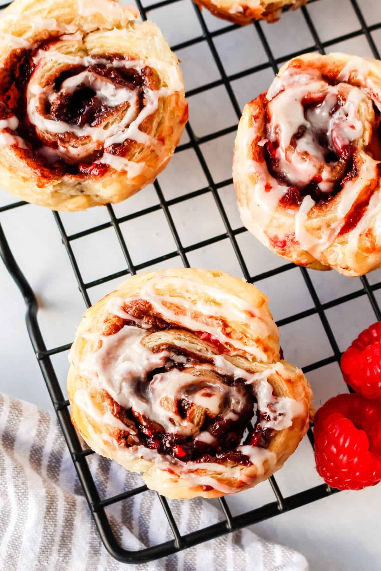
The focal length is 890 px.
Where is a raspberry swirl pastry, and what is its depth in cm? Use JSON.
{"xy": [186, 383], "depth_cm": 28.4}
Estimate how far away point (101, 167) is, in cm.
30.2
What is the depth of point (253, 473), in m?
0.28
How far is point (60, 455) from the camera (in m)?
0.34
